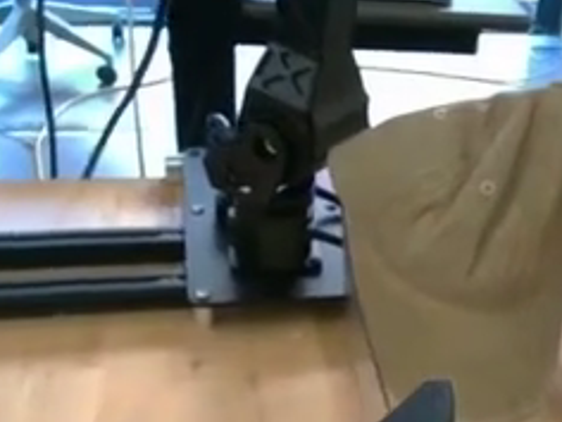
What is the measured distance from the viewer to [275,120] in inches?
19.58

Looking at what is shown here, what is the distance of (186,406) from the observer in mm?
489

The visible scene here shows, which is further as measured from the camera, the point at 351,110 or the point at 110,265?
the point at 110,265

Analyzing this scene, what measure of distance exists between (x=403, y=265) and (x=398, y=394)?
0.081m

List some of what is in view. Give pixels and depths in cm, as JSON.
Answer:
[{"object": "tan hat", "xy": [479, 220], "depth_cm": 43.0}]

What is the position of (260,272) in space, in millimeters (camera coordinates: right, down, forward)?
(-12, 45, 565)

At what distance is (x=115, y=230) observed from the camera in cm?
62.0

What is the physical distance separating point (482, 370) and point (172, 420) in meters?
0.191

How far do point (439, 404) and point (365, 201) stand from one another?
371 mm

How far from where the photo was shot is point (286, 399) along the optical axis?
49.3 cm

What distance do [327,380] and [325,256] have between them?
0.361ft

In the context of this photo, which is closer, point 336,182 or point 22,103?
point 336,182

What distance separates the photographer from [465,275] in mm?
438

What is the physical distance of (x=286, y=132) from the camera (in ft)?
1.633

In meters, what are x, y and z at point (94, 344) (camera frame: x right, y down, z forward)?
(-0.120, 0.089, 0.536)

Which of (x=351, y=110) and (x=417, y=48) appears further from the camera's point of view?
(x=417, y=48)

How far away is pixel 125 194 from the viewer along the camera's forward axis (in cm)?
67.8

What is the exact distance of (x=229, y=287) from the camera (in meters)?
0.553
